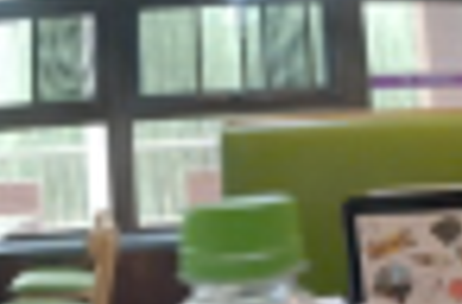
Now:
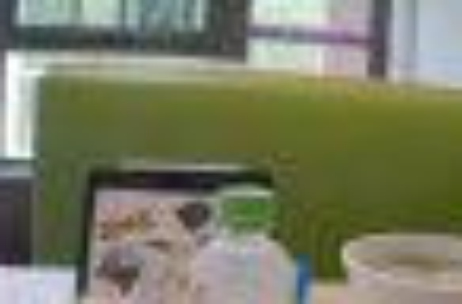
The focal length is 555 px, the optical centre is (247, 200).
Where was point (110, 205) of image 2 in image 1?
[370, 230]
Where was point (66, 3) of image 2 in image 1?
[189, 69]
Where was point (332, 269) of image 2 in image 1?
out of view
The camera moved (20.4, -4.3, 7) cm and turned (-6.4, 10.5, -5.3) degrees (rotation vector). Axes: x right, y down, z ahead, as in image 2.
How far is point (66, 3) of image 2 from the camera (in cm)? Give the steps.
Same point in image 1: (189, 69)
Lens distortion: too large to triangulate
Estimated depth ≈ 288.3 cm
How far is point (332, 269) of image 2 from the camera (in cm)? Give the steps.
Same point in image 1: out of view, so can't triangulate
Estimated depth ≈ 131.9 cm
